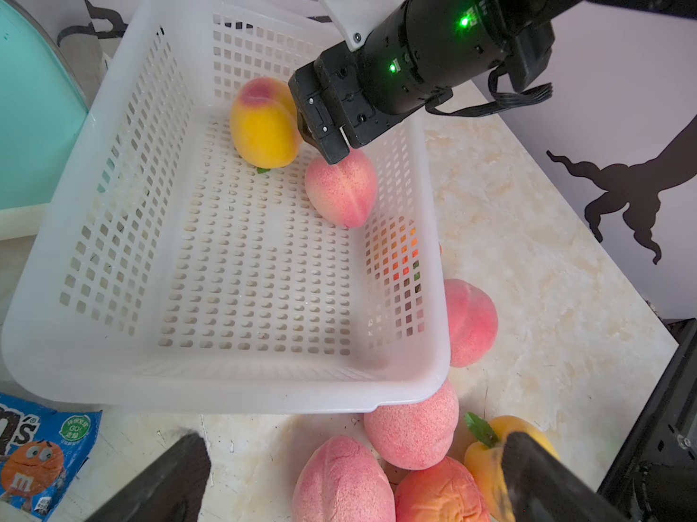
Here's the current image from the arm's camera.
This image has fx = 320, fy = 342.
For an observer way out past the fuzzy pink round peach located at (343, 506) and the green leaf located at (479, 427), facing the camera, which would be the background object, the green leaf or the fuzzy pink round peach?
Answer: the fuzzy pink round peach
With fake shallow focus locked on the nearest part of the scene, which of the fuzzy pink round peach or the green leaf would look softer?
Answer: the green leaf
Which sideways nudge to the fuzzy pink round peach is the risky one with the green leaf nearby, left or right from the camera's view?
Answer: right
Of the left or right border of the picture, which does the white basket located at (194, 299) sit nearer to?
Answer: left
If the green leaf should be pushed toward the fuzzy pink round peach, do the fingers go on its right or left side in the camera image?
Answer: right
